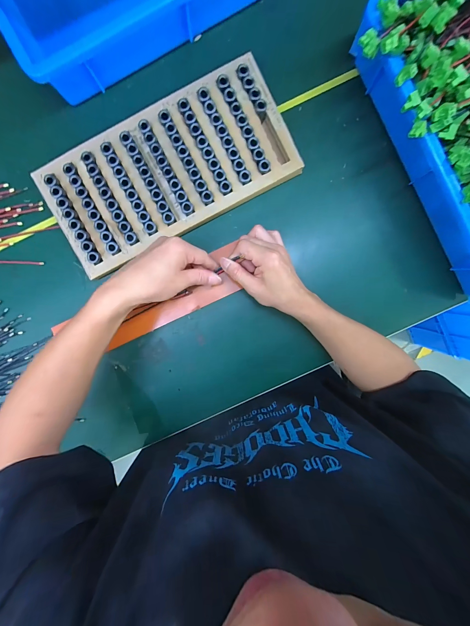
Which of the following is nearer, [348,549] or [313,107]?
[348,549]

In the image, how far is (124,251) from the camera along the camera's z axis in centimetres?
37.2

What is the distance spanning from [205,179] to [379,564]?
0.436m

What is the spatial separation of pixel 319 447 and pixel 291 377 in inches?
6.27

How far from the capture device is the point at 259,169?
1.185 feet

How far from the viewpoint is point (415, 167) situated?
0.351m

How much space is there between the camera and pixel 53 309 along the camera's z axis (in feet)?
1.318

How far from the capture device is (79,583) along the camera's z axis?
201 millimetres

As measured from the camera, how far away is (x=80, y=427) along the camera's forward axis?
0.405 metres

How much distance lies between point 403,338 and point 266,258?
3.356ft

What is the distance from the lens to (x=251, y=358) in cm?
42.6

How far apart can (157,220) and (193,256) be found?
0.326 feet

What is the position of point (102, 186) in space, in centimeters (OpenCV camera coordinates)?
(-18.9, -18.2, 35.9)

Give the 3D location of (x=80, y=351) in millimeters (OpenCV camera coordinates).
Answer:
(-171, 43, 277)

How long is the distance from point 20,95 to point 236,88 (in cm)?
32.0

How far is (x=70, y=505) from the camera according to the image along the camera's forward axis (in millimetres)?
256

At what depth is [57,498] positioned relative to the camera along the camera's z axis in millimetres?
254

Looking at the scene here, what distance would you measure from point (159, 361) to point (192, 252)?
0.631 ft

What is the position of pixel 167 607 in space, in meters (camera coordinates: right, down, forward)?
(-0.048, 0.208, 0.177)

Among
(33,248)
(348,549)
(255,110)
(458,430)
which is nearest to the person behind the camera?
(348,549)

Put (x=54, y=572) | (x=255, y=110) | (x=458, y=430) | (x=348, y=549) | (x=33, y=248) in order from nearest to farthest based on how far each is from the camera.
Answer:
(x=348, y=549) → (x=54, y=572) → (x=458, y=430) → (x=255, y=110) → (x=33, y=248)

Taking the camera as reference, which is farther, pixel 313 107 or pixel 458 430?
pixel 313 107

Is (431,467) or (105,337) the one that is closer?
(431,467)
